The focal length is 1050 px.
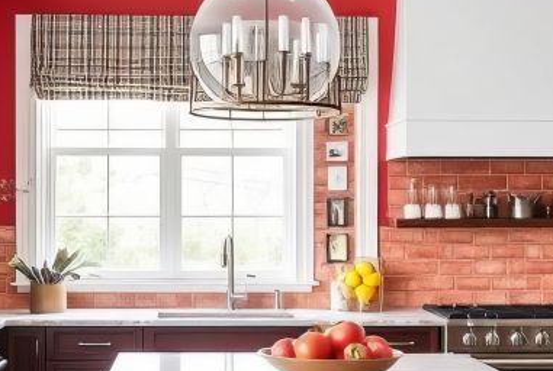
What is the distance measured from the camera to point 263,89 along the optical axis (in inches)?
110

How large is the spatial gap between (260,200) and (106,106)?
3.36 feet

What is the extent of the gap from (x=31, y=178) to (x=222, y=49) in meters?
3.31

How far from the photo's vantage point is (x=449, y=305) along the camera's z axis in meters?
5.82

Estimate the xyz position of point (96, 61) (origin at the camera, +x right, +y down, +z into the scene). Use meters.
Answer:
(-0.99, -0.68, 5.80)

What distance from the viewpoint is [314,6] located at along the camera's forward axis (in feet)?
9.29

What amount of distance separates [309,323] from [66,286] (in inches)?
56.3

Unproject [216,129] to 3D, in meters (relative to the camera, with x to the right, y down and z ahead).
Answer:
(-0.34, -0.32, 6.01)

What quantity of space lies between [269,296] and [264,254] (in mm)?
254

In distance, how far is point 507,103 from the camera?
5565 millimetres

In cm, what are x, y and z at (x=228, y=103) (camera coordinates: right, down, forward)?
(-13, -22, 284)

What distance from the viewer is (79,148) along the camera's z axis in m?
5.92

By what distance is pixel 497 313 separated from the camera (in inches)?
211

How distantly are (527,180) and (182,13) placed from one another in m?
2.14

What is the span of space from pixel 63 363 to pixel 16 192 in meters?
1.11

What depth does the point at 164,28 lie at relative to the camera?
19.1 ft

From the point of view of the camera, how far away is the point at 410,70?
556 cm

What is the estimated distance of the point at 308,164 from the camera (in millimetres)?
5956
